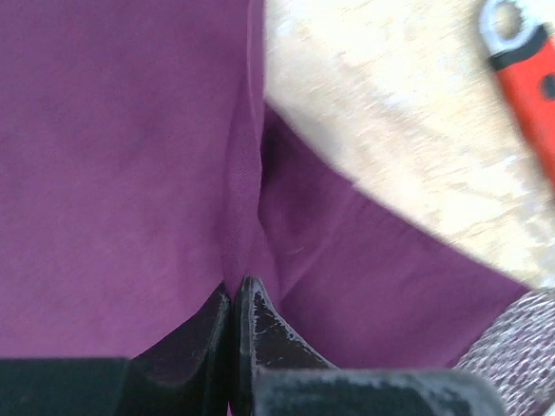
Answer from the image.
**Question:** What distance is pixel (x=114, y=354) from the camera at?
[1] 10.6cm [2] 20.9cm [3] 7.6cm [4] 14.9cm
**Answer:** [2] 20.9cm

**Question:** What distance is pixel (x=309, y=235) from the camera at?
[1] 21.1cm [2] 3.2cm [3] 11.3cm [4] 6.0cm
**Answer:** [1] 21.1cm

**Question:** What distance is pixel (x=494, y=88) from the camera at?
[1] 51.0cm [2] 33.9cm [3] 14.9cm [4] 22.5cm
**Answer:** [4] 22.5cm

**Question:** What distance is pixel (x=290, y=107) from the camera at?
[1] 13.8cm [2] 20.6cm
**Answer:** [2] 20.6cm

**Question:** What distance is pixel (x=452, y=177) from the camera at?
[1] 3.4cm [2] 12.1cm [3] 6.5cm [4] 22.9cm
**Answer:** [4] 22.9cm

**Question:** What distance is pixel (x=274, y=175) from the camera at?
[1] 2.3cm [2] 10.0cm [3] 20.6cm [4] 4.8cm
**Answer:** [3] 20.6cm

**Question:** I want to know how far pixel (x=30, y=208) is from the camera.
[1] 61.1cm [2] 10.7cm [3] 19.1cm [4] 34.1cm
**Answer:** [3] 19.1cm

